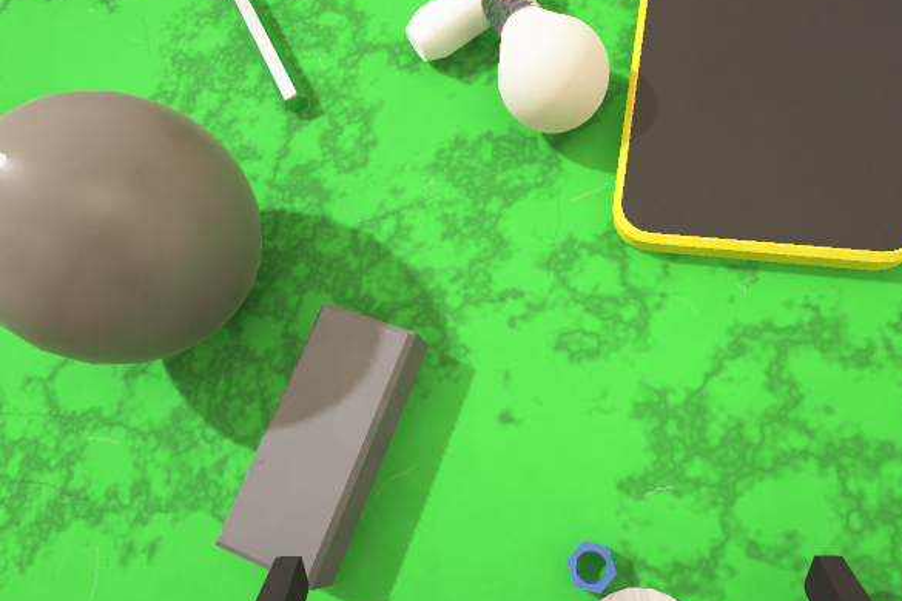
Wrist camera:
Relative to the end effector, the block falls on the left.
Looking through the camera, the block is about fifteen centimetres away.
For a straight-on approach to the phone, shift the end effector six centimetres to the right and seven centimetres up.
